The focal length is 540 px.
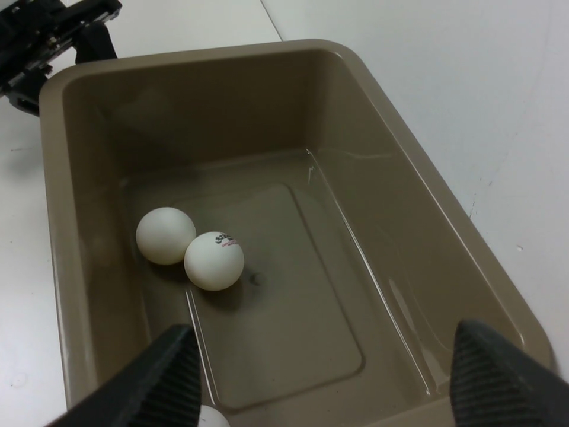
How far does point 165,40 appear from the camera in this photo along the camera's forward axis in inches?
21.97

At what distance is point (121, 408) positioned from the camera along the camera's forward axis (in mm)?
82

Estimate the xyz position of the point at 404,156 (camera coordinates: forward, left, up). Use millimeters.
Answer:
(336, -76, 36)

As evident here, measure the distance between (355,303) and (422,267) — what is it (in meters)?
0.060

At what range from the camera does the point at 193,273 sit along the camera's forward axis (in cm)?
34.7

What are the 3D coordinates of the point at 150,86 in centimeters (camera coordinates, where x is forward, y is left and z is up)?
(37.5, 9.1, 8.6)

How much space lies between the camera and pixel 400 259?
35.6 centimetres

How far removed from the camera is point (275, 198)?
1.395 ft

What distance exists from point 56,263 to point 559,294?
248 mm

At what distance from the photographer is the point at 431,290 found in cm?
32.8

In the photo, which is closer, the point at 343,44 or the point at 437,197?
the point at 437,197

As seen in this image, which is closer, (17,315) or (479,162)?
(479,162)

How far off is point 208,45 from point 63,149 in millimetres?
279

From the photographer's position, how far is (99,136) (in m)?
0.384

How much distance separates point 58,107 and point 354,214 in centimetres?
21.5

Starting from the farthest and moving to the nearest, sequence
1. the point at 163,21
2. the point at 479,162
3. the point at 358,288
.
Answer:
the point at 163,21
the point at 358,288
the point at 479,162

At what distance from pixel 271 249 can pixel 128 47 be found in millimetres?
283

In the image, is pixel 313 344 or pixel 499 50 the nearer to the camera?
pixel 499 50

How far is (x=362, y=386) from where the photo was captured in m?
0.332

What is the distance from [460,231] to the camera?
299 millimetres

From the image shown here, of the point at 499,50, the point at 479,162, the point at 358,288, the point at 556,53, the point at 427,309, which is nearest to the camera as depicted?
the point at 556,53

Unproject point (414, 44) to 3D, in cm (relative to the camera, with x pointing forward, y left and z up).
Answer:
(34.1, -8.2, 10.7)

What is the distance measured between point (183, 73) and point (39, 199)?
146 mm
